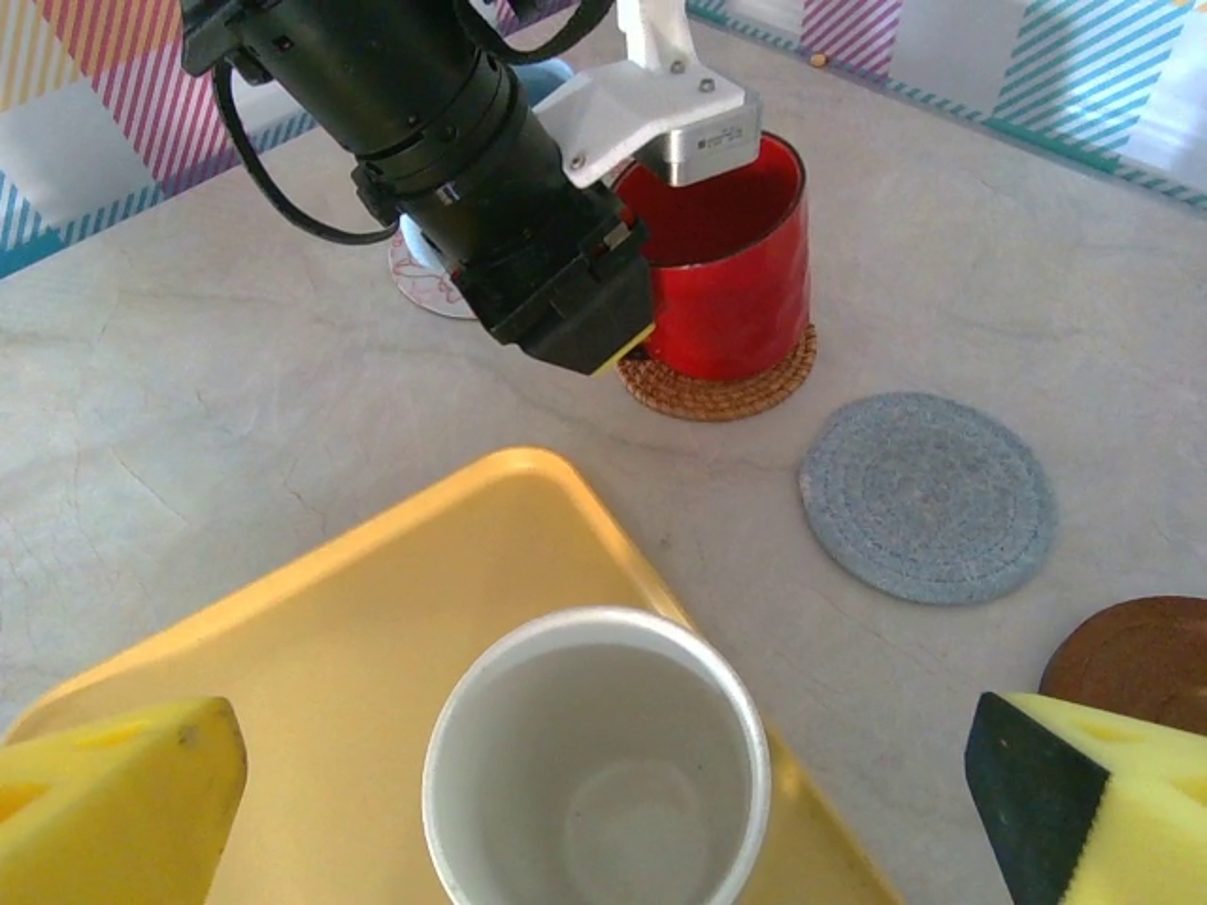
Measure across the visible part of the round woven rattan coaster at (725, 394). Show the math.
Real size ≈ 9.0 cm
Edge pixels: (636, 397), (812, 365)
Apparent size = √((812 - 636)² + (397 - 365)²) = 179 px
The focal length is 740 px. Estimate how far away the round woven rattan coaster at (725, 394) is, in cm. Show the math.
Distance from the camera = focal length × real size / apparent size = 740 × 9.0 / 179 = 37.2 cm
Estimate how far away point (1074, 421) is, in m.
0.34
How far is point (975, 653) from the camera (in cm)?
28.1
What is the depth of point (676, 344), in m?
0.34
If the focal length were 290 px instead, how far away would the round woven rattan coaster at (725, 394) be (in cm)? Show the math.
Distance from the camera = focal length × real size / apparent size = 290 × 9.0 / 179 = 14.6 cm
